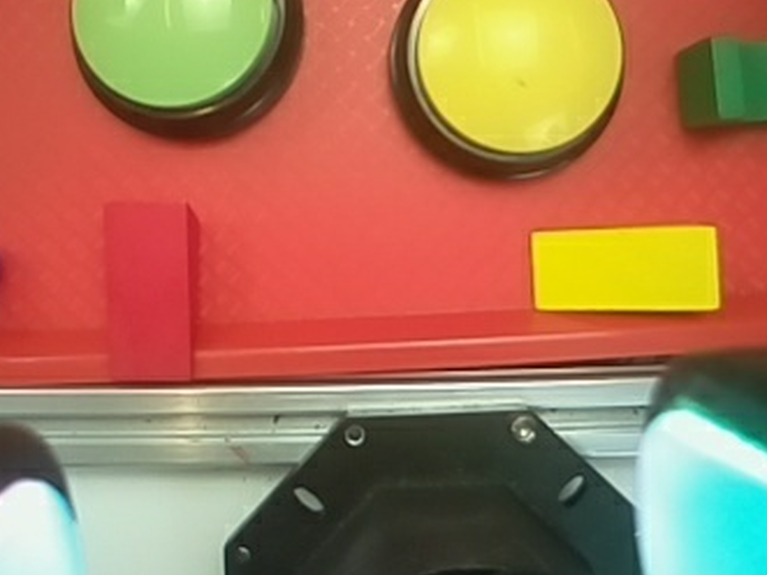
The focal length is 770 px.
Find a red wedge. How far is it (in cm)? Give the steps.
Location: (149, 293)
Opposite edges: (151, 205), (151, 381)
Size in the image = 381 - 205 = 176 px
Real size ≈ 6.4 cm
Distance = focal length * real size / size in the image = 770 * 6.4 / 176 = 28.0 cm
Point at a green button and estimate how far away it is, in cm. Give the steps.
Location: (177, 12)
Opposite edges: (72, 9), (276, 9)
Size in the image = 276 - 72 = 204 px
Real size ≈ 7.3 cm
Distance = focal length * real size / size in the image = 770 * 7.3 / 204 = 27.6 cm
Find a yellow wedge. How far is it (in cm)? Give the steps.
Location: (624, 270)
Opposite edges: (531, 268), (719, 268)
Size in the image = 719 - 531 = 188 px
Real size ≈ 6.6 cm
Distance = focal length * real size / size in the image = 770 * 6.6 / 188 = 27.0 cm
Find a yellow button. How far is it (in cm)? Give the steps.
Location: (517, 54)
Opposite edges: (408, 51), (622, 51)
Size in the image = 622 - 408 = 214 px
Real size ≈ 7.5 cm
Distance = focal length * real size / size in the image = 770 * 7.5 / 214 = 27.0 cm
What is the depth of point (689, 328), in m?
0.279
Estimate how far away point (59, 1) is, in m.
0.300
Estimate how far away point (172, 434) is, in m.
0.294
